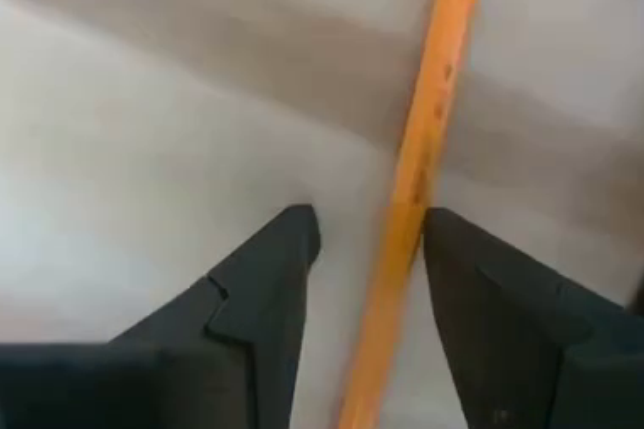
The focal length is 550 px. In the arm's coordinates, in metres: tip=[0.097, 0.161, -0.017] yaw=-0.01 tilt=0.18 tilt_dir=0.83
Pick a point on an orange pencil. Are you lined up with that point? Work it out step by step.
Orange pencil: at (434, 116)
Spot straight below the gripper: (363, 227)
Error right in the picture ≈ 0.012 m
Error up in the picture ≈ 0.023 m
Picture right, in the arm's axes = (cos(yaw), sin(yaw)) = (cos(-0.01), sin(-0.01)) = (1.000, -0.010)
Picture up, in the arm's axes = (-sin(yaw), cos(yaw)) = (0.010, 1.000)
Move = error right * picture right + error up * picture up = 0.012 * (1.000, -0.010) + 0.023 * (0.010, 1.000) = (0.012, 0.023) m
New position = tip + move = (0.097, 0.161) + (0.012, 0.023) = (0.109, 0.184) m
Distance to move = sqrt(0.012^2 + 0.023^2) = 0.026 m
Lined up (within 0.02 m)? 0.026 >= 0.02, so no
